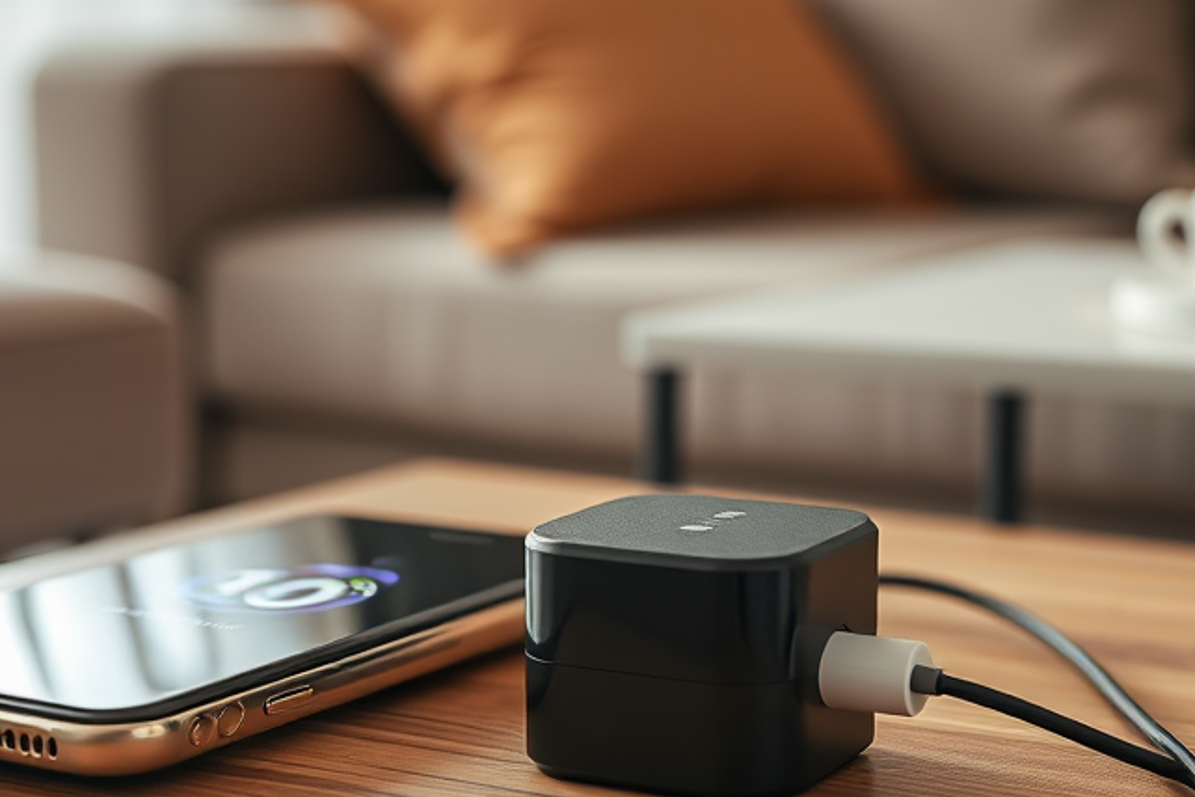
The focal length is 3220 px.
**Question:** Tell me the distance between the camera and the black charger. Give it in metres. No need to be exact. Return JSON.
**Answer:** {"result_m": 0.49}

